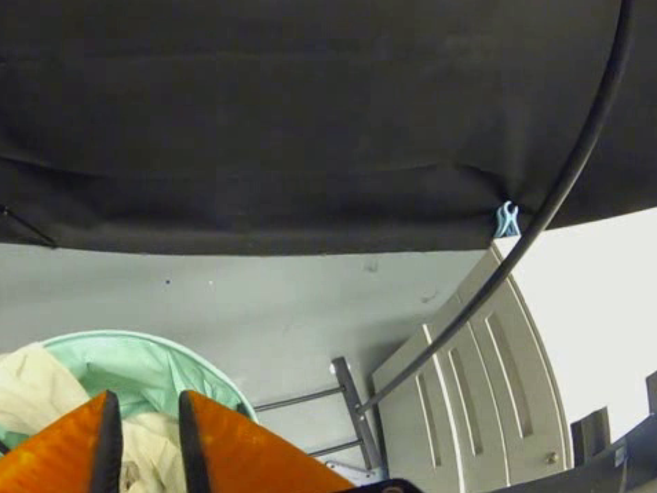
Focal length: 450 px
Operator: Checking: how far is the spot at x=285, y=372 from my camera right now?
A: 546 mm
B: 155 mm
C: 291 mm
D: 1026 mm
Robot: D
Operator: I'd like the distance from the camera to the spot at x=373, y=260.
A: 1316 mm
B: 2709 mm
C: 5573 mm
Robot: A
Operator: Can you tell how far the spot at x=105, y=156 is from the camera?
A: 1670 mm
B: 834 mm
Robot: B
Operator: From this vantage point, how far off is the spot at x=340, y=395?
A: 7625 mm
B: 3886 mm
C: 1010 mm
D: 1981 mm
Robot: C
